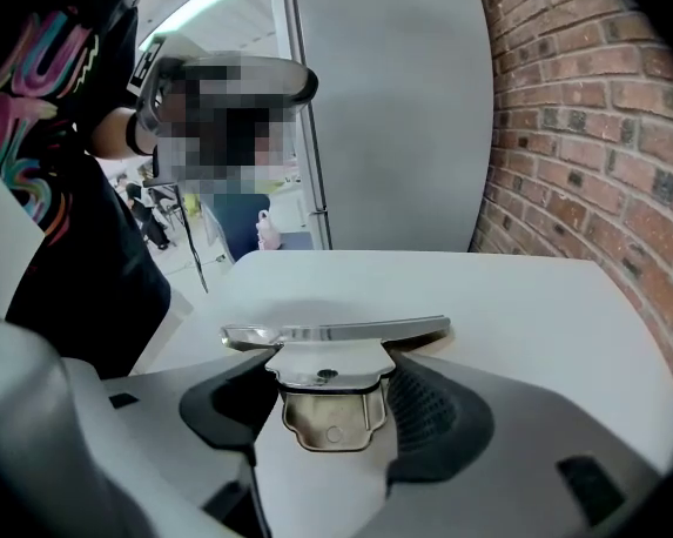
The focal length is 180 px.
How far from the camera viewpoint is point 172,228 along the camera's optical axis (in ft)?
7.304

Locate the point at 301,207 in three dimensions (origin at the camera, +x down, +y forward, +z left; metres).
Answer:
(-0.664, 1.839, 0.379)

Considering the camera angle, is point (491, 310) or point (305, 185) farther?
point (305, 185)

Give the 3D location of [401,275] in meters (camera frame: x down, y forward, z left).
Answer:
(0.007, 0.191, -0.071)

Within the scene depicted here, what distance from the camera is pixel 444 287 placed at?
0.172 metres

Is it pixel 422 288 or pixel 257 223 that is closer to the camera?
pixel 422 288

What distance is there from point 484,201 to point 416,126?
38.7 cm

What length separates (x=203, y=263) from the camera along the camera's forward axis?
162.1 centimetres

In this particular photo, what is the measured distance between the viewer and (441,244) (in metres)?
0.574

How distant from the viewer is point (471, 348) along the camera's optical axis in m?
0.121

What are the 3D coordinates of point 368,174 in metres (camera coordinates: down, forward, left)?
(-0.272, 0.473, -0.092)

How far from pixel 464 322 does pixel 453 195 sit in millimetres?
485

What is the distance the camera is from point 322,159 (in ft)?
1.519

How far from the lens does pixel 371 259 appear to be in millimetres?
217

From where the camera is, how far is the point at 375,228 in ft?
1.890

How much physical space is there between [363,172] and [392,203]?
0.131 meters

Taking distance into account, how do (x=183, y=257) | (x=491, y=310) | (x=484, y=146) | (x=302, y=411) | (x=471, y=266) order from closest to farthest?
(x=302, y=411), (x=491, y=310), (x=471, y=266), (x=484, y=146), (x=183, y=257)

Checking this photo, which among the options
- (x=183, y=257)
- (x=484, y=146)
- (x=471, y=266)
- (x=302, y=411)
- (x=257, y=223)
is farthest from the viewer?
(x=183, y=257)

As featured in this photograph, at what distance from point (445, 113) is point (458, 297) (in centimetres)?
49.2

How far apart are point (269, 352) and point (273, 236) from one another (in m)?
0.801

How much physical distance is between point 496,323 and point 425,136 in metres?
0.482

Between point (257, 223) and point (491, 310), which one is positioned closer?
point (491, 310)

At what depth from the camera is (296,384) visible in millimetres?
79
